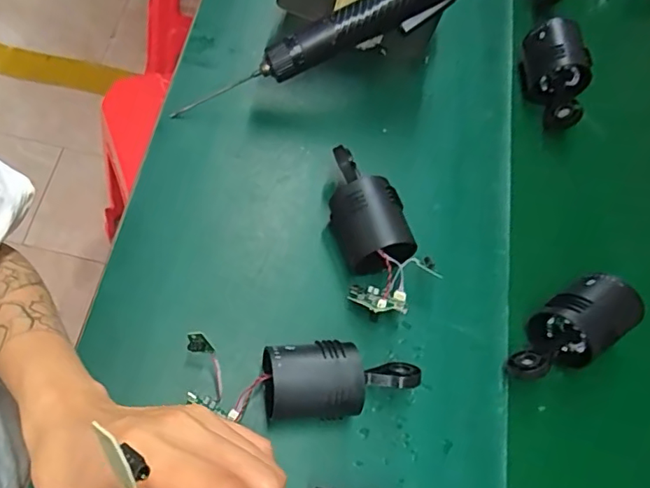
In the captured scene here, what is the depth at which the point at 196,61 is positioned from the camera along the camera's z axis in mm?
564

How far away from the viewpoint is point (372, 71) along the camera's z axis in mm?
613

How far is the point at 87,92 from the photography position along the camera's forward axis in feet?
4.828

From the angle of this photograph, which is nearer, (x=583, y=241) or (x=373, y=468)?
(x=373, y=468)

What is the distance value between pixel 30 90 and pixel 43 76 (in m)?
0.058

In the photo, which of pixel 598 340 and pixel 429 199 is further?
pixel 429 199

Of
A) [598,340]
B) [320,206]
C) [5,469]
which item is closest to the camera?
[5,469]

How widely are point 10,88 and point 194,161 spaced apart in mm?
1315

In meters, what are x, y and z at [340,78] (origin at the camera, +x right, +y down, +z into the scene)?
(0.010, -0.173, 0.609)

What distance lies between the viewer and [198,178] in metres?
0.494

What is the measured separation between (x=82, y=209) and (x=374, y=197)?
1028mm

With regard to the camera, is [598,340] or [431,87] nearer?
[598,340]

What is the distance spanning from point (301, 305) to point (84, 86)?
1.324 metres

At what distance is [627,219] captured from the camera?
3.669ft

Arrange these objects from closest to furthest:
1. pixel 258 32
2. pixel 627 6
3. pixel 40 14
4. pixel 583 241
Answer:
1. pixel 258 32
2. pixel 627 6
3. pixel 583 241
4. pixel 40 14

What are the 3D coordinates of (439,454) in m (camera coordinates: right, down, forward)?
(0.084, 0.162, 0.417)

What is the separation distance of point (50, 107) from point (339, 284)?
1.356 meters

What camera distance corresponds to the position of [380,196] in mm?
462

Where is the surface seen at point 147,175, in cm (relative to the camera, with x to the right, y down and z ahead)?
(-16.5, -6.3, 48.2)

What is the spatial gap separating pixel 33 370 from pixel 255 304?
212 millimetres

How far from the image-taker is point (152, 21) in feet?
4.924

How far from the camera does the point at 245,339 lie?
42.6 centimetres

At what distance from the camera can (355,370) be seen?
14.97 inches
